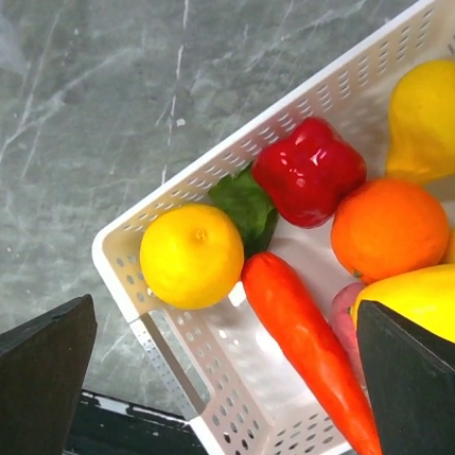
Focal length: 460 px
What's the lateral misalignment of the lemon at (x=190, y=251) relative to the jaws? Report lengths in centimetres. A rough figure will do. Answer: Maybe 3 cm left.
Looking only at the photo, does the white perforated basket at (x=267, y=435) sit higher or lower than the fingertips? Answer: In the photo, the white perforated basket at (x=267, y=435) appears lower than the fingertips.
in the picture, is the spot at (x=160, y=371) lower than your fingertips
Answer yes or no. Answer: Yes.
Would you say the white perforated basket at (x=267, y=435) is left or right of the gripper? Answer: My answer: right.
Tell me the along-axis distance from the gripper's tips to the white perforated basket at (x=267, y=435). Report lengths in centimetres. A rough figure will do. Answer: Close to 4 cm.
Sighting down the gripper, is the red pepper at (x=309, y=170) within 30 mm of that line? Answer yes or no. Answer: No
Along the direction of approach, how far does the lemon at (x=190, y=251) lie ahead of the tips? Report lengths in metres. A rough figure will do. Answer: About 0.12 m.
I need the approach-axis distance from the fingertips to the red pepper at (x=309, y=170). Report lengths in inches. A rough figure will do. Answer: Close to 5 in.
